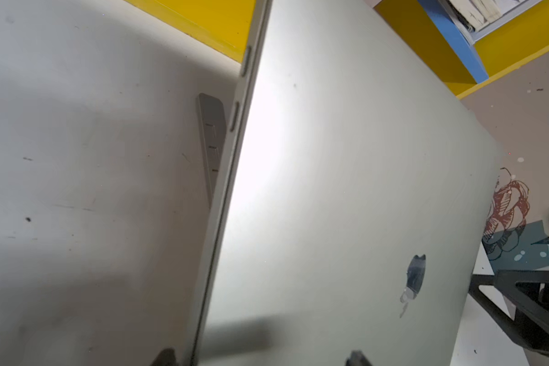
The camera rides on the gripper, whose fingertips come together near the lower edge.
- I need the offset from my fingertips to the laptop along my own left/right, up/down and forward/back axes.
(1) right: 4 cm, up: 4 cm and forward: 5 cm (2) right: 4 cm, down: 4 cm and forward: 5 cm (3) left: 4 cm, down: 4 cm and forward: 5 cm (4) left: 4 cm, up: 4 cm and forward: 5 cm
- (1) right: 4 cm, up: 4 cm and forward: 5 cm
